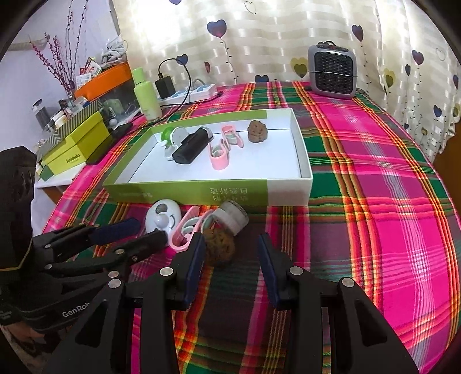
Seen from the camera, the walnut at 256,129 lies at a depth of 0.22 meters.
